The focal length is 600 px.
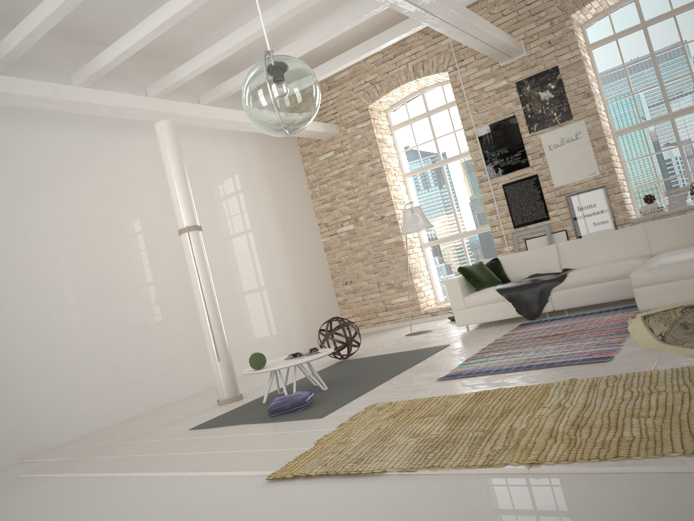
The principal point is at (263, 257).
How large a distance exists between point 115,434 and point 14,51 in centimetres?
410

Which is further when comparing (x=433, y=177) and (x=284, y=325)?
(x=433, y=177)

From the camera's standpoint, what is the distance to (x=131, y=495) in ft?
12.2

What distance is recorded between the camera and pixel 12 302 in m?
6.34

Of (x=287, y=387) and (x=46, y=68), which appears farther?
(x=46, y=68)

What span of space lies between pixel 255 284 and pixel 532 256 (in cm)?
395

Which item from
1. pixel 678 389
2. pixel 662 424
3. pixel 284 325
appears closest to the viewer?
pixel 662 424

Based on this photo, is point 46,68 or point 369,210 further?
point 369,210

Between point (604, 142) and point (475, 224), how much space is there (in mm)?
2386

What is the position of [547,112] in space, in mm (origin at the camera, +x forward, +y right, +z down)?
(8504, 4000, -2041)

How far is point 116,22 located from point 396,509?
22.6 feet

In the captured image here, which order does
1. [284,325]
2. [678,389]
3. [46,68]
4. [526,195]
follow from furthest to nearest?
[284,325], [526,195], [46,68], [678,389]

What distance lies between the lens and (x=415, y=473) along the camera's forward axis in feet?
9.37

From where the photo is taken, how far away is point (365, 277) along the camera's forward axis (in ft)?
34.7

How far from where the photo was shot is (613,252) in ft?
22.8

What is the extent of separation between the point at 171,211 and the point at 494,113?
16.3 feet

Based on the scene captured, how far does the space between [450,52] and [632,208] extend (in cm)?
347

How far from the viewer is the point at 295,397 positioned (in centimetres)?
494

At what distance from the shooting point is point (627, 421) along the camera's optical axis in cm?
279

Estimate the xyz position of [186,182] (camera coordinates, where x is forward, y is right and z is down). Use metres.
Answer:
(6.53, -0.83, -0.81)

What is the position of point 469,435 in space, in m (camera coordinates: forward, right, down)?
(3.17, 1.08, 0.93)

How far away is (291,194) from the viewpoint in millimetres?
10681

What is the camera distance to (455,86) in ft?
30.5
